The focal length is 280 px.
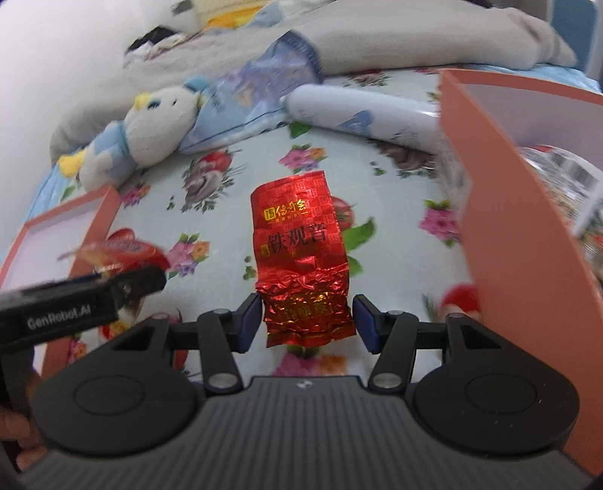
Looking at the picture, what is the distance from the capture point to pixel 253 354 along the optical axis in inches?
7.49

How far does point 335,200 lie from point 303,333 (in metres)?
0.165

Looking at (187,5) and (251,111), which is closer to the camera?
(251,111)

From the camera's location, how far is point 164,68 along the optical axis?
21.04 inches

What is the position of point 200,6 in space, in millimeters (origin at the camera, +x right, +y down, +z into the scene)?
(-702, -1502, 1300)

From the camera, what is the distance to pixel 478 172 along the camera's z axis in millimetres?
165

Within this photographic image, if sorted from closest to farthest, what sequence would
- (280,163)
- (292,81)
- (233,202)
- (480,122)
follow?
(480,122) < (233,202) < (280,163) < (292,81)

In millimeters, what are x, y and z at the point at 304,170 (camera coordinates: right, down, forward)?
(-2, -71, 317)

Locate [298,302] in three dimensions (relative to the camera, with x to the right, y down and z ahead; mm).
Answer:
(-4, 34, 134)

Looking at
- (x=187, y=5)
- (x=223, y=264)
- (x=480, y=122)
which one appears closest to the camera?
(x=480, y=122)

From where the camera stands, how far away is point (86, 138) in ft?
1.823

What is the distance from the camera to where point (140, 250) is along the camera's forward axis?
17.7 centimetres

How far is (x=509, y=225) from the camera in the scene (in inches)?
4.99

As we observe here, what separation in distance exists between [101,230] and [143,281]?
226 mm

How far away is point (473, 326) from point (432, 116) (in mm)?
253

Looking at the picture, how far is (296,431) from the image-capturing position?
4.2 centimetres

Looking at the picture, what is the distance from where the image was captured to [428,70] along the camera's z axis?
0.452 m

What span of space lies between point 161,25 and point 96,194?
6.533ft

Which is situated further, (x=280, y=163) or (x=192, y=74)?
(x=192, y=74)

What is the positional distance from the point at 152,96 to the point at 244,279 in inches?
12.26

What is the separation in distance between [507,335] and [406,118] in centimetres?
23.8

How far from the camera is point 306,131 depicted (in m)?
0.368

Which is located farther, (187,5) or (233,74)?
(187,5)
